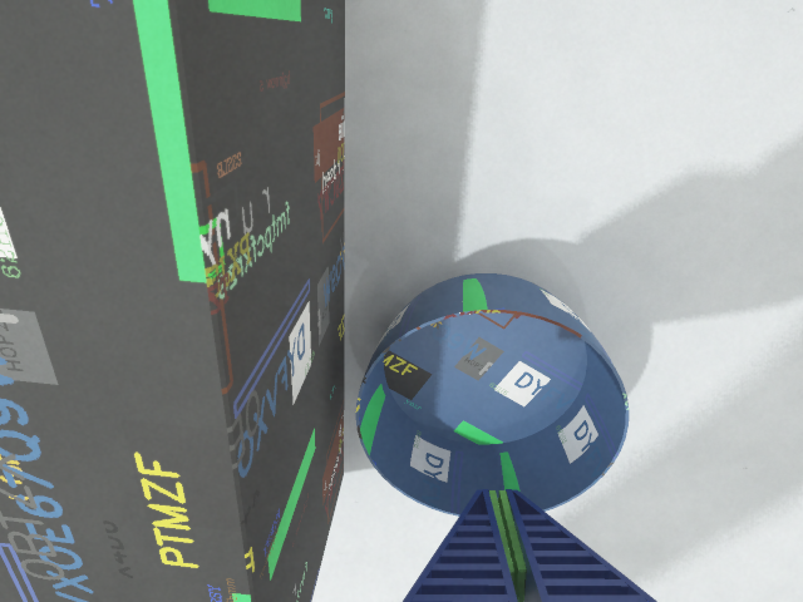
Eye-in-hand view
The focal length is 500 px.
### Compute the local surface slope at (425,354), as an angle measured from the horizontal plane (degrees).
about 0°

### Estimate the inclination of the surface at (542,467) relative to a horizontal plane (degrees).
about 82°

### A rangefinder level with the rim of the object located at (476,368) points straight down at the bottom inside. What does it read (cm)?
about 4.2 cm

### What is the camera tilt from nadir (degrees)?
about 28°

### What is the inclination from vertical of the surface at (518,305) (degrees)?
about 2°

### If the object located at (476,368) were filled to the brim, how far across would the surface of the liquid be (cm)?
about 10.7 cm

